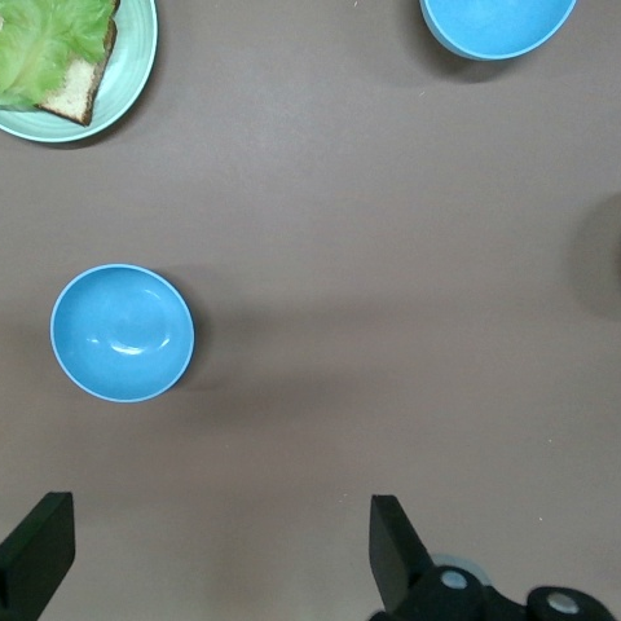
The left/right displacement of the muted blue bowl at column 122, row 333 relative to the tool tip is 125 mm left.
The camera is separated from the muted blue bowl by 506 mm.
